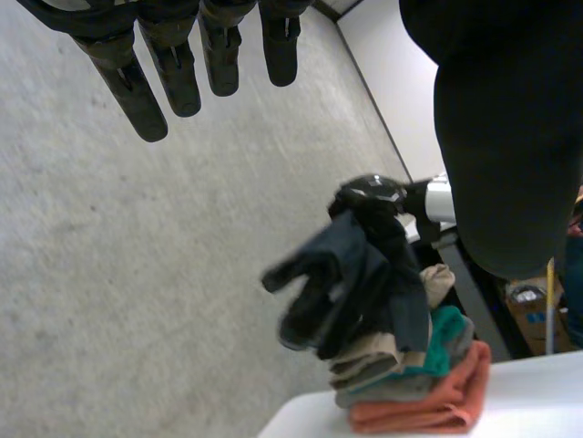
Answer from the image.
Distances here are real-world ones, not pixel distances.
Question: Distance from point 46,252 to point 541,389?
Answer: approx. 83.2 cm

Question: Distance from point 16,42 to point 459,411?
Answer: approx. 105.3 cm

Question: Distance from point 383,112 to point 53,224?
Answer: approx. 248.0 cm

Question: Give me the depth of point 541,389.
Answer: approx. 53.6 cm

